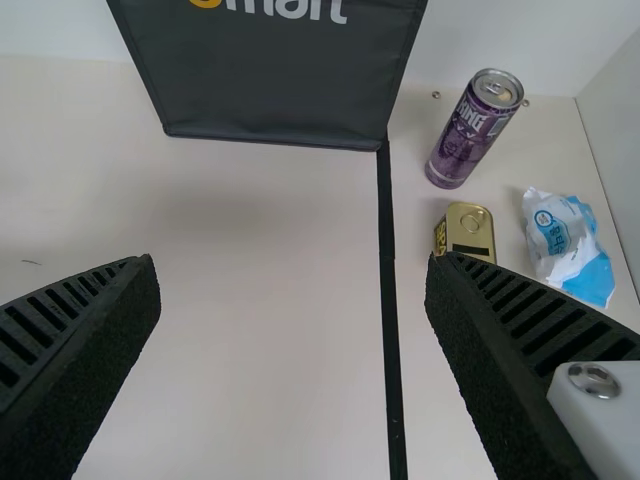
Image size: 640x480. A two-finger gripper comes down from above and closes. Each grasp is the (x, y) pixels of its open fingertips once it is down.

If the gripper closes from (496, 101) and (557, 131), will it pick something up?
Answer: No

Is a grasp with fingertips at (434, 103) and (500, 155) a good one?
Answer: No

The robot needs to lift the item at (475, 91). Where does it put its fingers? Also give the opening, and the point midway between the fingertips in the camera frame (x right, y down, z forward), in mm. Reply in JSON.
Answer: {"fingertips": [[452, 92], [517, 126]], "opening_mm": 78, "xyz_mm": [178, -142, 424]}

